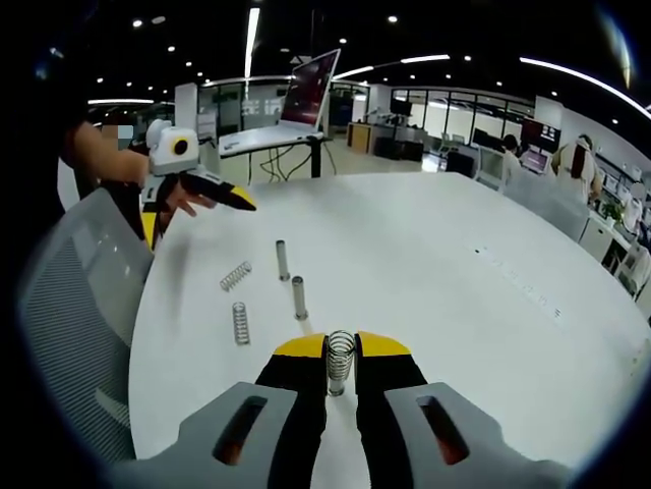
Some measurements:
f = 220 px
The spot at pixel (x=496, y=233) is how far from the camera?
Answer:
43.2 cm
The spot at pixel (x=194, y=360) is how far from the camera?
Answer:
16.8 cm
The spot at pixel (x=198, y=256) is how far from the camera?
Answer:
31.6 cm
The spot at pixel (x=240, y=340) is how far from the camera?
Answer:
19.8 cm
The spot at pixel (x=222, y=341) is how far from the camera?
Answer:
19.4 cm
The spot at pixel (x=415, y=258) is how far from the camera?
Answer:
33.8 cm
